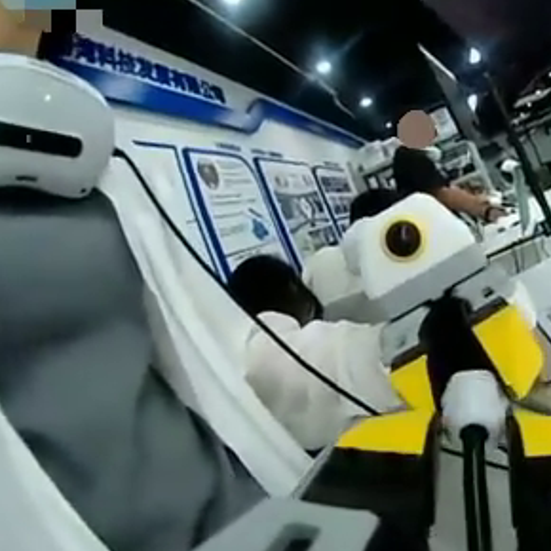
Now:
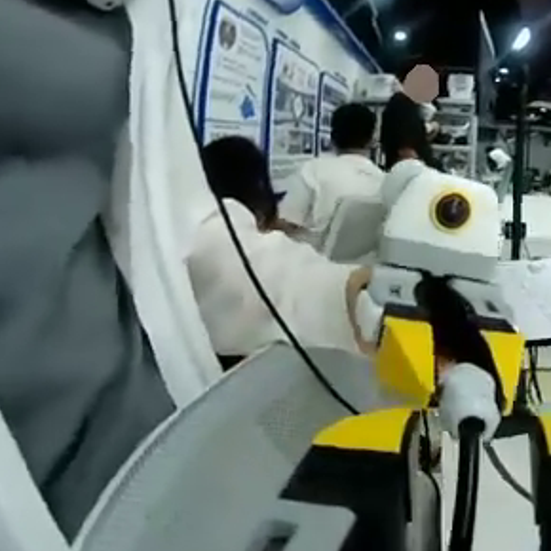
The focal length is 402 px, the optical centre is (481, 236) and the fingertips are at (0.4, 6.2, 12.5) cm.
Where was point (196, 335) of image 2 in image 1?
[280, 439]
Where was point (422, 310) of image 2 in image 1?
[423, 344]
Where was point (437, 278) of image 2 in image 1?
[441, 299]
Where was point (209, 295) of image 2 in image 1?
[280, 401]
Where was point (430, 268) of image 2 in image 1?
[428, 297]
